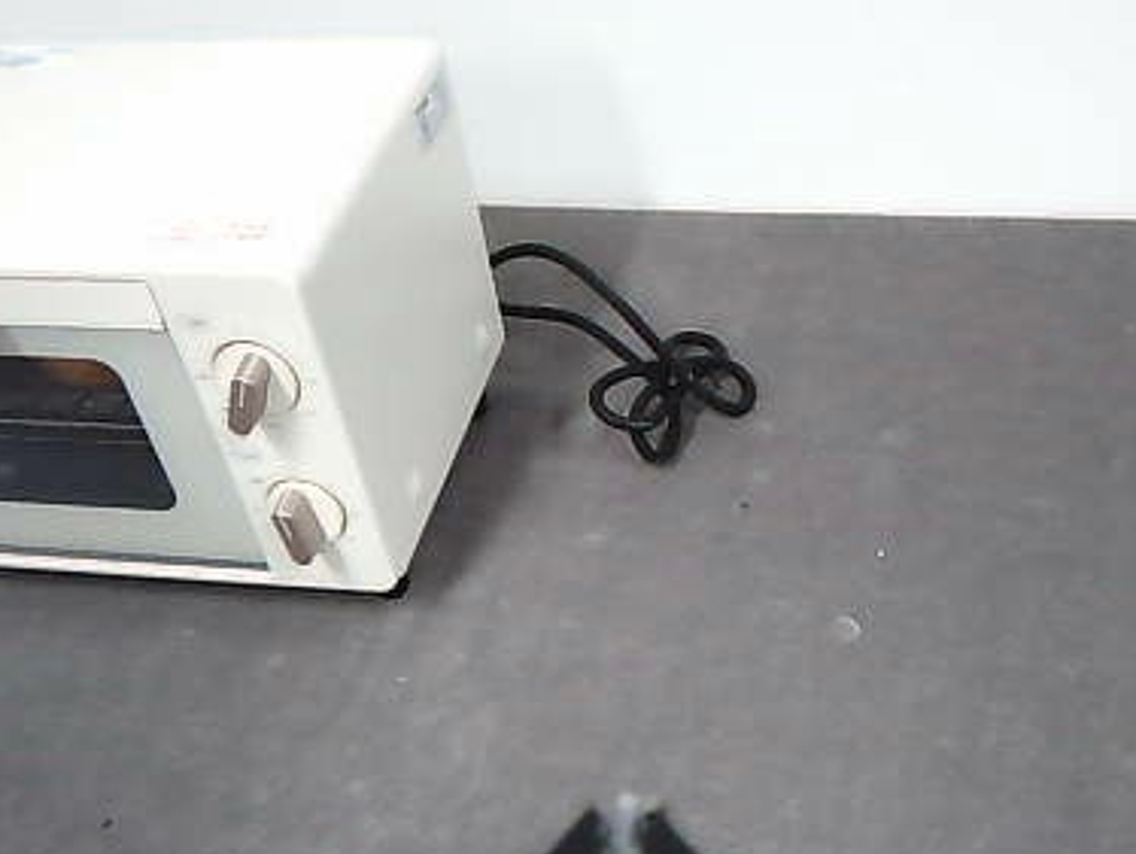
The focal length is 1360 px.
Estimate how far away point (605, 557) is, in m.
0.704
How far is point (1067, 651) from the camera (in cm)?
62.9
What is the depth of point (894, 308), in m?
0.836
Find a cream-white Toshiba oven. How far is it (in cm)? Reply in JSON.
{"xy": [132, 308], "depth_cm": 56.2}
